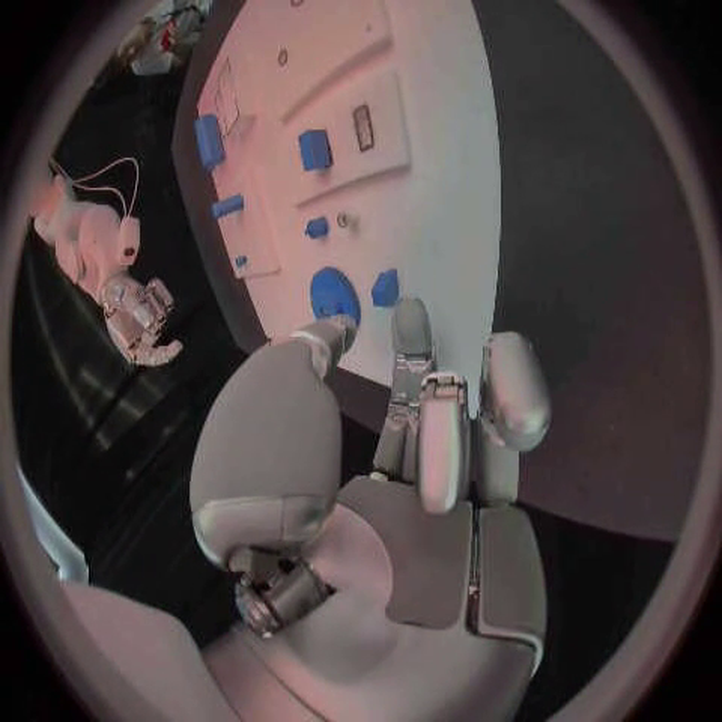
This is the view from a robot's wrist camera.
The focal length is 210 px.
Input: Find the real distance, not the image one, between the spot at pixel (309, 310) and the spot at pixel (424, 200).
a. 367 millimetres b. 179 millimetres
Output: b. 179 millimetres
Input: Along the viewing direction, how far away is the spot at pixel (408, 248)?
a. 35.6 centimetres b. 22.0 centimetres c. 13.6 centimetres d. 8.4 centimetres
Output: c. 13.6 centimetres
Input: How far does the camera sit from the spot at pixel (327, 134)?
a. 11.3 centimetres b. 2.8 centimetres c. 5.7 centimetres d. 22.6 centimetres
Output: a. 11.3 centimetres
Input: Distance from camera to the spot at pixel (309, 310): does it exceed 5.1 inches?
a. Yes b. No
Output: a. Yes
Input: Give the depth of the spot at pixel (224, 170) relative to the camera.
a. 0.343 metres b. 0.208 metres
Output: b. 0.208 metres
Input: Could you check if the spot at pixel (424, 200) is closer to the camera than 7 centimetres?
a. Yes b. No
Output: b. No
